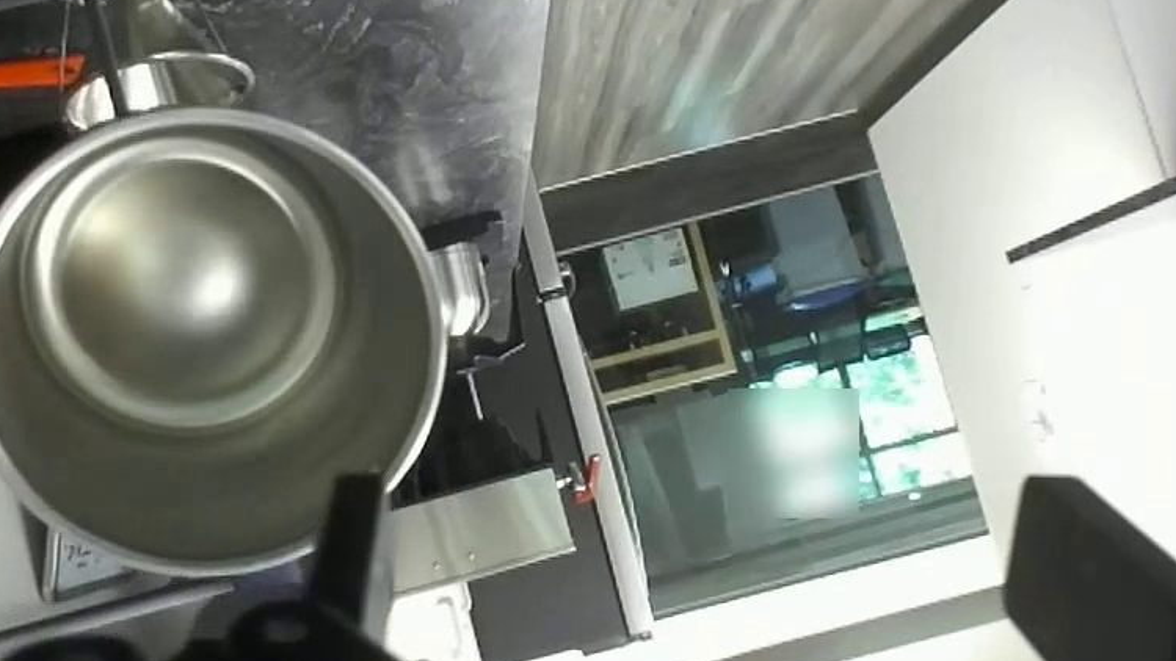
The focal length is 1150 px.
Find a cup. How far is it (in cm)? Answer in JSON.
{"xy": [187, 339], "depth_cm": 27.7}
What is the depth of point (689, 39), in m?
3.967
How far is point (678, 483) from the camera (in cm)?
564.9
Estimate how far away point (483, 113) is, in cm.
110.0
